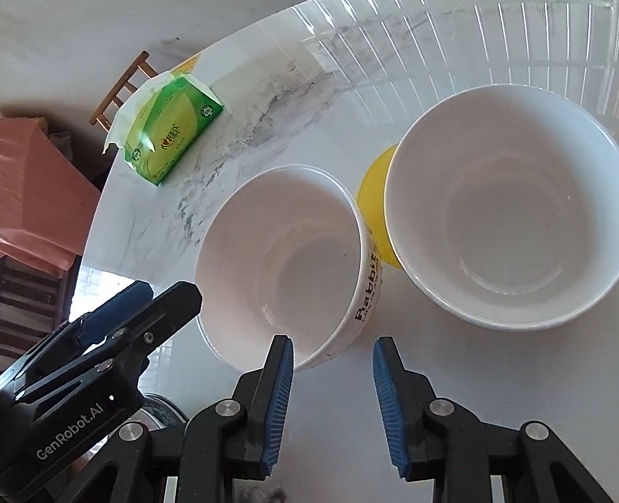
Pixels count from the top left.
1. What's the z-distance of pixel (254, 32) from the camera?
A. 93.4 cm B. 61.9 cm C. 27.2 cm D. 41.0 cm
D
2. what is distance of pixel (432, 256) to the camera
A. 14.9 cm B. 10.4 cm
A
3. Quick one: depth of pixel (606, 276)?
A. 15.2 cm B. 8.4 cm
B
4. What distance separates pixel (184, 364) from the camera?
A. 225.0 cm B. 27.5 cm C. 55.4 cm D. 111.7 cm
B
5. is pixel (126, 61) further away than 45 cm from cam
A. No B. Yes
B
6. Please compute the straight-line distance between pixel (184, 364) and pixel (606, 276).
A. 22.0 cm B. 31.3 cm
B
